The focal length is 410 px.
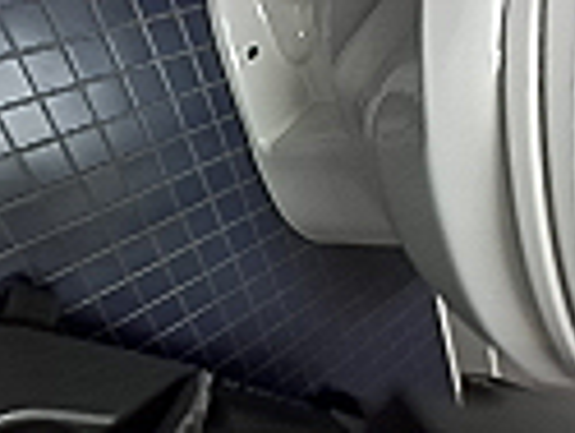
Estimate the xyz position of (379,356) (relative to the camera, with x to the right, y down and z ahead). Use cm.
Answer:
(18.6, 28.7, 84.7)

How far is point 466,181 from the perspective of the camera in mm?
295

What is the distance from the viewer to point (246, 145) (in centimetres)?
64.3

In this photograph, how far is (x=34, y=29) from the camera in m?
0.48

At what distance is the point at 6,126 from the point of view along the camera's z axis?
473 mm

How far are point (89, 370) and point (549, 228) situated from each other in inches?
14.77

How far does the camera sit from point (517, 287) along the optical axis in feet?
1.07

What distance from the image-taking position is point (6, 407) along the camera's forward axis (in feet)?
0.89

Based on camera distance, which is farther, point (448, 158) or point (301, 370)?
point (301, 370)

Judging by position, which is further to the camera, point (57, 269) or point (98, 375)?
point (57, 269)

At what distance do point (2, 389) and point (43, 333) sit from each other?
83 mm

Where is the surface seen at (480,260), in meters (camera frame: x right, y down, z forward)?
(0.146, 0.033, 0.322)

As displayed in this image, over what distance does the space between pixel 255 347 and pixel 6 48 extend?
54.3cm

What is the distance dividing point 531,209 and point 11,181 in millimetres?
534

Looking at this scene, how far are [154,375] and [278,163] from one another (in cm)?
34.9

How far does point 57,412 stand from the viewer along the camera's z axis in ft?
0.92

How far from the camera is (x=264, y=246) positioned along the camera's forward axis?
678 millimetres

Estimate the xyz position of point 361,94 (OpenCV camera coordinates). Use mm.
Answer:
(70, -118, 408)

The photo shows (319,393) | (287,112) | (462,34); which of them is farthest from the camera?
(319,393)

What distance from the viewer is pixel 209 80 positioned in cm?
60.3

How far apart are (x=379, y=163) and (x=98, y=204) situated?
370mm

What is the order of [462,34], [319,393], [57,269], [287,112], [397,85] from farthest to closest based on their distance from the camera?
[319,393] → [287,112] → [57,269] → [397,85] → [462,34]
